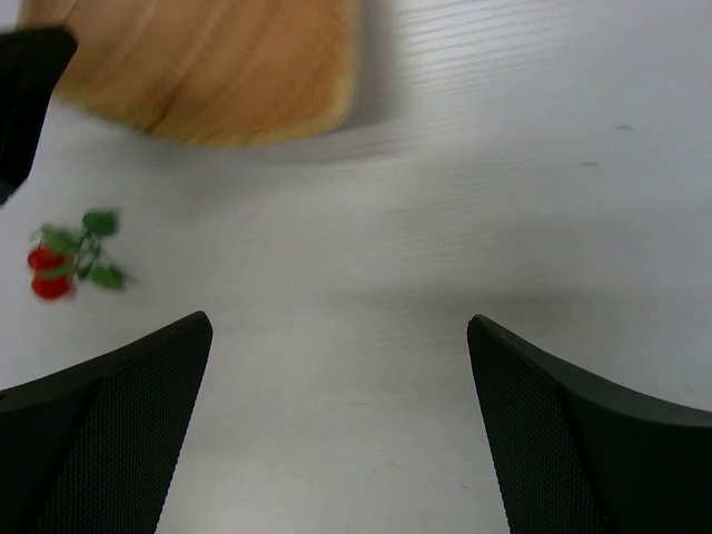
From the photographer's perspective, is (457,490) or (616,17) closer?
(616,17)

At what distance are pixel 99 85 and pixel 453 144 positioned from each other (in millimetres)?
206

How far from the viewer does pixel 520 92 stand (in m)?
0.221

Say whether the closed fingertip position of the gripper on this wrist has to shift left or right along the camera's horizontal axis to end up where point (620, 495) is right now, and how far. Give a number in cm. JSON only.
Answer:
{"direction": "right", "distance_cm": 4.6}

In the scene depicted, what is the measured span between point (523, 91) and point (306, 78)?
11.1 cm

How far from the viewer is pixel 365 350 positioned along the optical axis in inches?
11.47

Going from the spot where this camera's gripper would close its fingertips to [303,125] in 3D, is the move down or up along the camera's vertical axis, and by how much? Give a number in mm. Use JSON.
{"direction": "up", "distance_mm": 85}

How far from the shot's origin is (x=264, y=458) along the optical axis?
0.348 m

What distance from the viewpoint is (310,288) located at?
289 mm

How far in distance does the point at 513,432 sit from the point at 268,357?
0.764 feet

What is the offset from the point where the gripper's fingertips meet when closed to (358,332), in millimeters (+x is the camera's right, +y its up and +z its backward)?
(8, -22, -139)

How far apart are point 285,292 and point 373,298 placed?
6.1 centimetres

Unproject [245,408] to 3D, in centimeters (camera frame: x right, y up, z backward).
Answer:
(-8.6, -10.5, -33.7)

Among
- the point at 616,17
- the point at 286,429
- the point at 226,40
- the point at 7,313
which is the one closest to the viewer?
the point at 616,17

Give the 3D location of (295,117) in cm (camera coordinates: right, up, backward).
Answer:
(-2.9, 7.4, -20.7)

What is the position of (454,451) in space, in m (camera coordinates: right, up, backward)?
(0.067, -0.121, -0.295)

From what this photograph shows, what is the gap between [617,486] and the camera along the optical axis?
66 millimetres

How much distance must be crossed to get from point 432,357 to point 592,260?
0.110m

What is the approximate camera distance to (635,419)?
0.208ft

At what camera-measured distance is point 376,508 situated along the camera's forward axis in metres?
0.331

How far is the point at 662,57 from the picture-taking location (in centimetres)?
20.1

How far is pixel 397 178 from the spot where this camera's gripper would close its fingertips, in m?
0.128

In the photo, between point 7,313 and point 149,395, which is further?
point 7,313

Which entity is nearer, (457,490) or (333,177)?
(333,177)

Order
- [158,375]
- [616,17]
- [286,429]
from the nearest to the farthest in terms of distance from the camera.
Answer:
[158,375] < [616,17] < [286,429]

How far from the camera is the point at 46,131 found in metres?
0.312

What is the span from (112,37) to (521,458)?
298 mm
